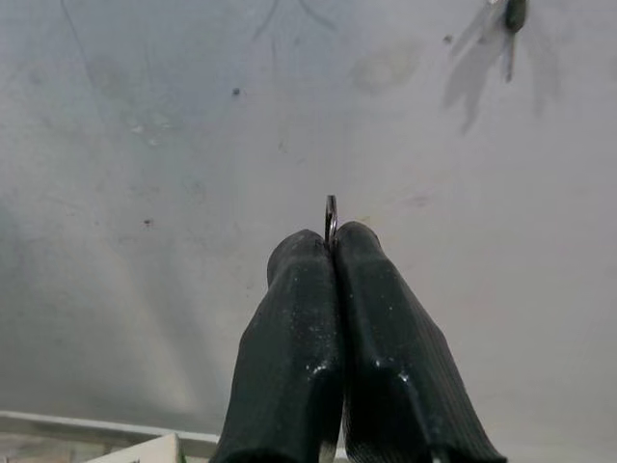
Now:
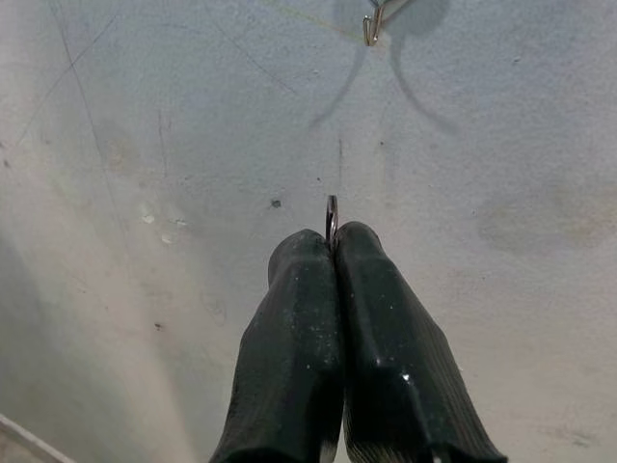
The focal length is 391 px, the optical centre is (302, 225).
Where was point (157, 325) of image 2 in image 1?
[146, 222]
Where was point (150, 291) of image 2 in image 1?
[138, 192]
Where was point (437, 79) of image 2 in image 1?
out of view
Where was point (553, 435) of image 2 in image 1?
[395, 202]
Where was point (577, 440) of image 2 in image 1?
[405, 199]
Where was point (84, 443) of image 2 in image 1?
[62, 389]
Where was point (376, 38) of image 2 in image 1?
out of view
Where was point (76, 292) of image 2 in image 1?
[65, 217]
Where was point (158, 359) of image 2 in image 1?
[145, 253]
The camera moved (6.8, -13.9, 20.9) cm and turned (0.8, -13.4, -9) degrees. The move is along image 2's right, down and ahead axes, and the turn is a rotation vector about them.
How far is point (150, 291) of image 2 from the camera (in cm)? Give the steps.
Same point in image 1: (138, 192)
Lens distortion: small
Corrected for the turn = (138, 192) rotated by (-0.8, 13.4, 9) degrees = (244, 183)
Shift in y = 183 - 291 = -108 px
Pixels from centre = 183 - 225 = -42 px
Depth = (focal length × move down - pixels from centre × move ahead) / shift = (391 × (-13.9) - (-42) × 20.9) / (-108) = (-5434.9 - (-877.8)) / (-108) = -4557.1 / (-108) = 42.2 cm
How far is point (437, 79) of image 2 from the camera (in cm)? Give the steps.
Same point in image 1: out of view, so can't triangulate
Depth by eye ≈ 19.8 cm
